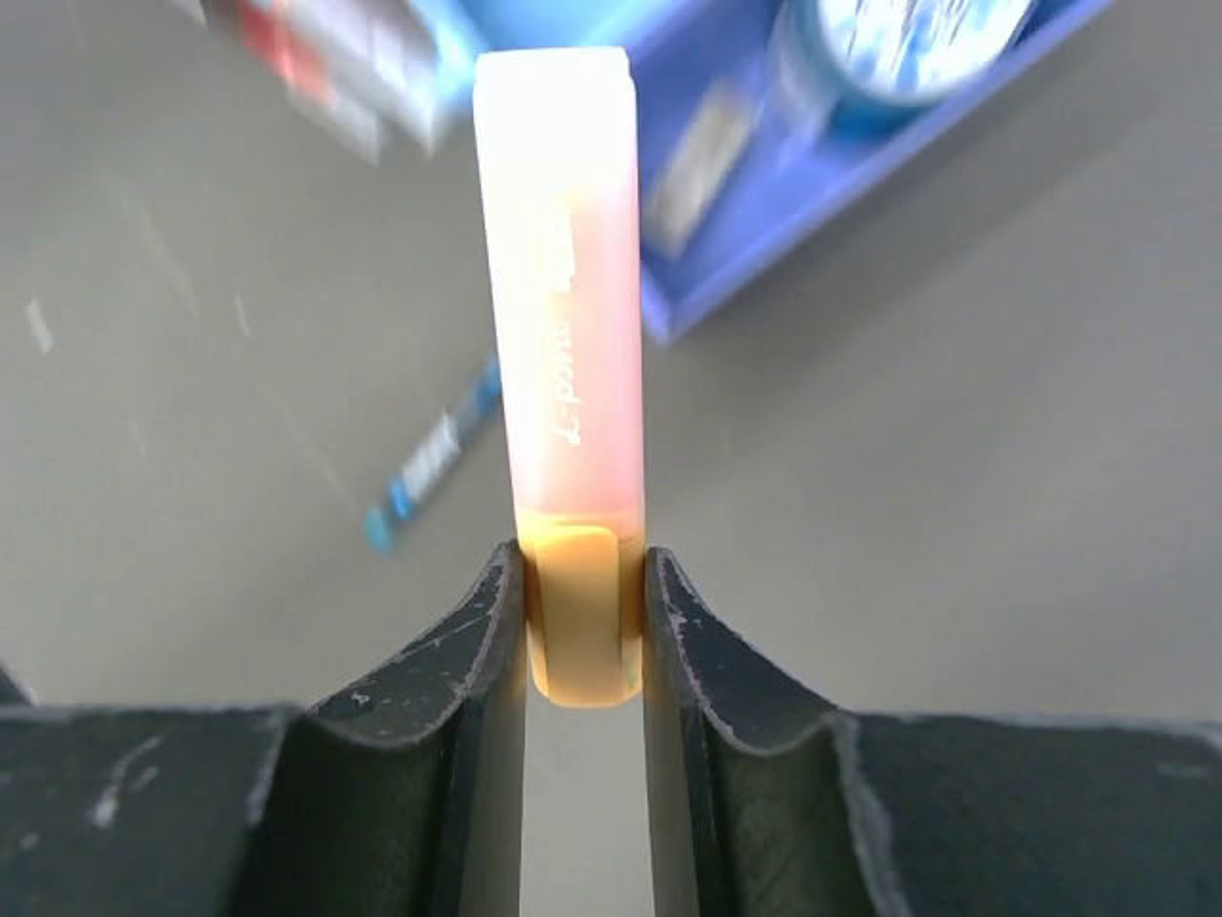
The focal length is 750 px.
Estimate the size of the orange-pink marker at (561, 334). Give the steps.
Real size ≈ 11.1 cm
Endpoints: (552, 51), (574, 706)
Size in the image = √((574 − 552)² + (706 − 51)²) = 655 px
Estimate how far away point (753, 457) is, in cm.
30.4
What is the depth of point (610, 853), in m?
0.332
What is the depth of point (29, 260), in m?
0.314
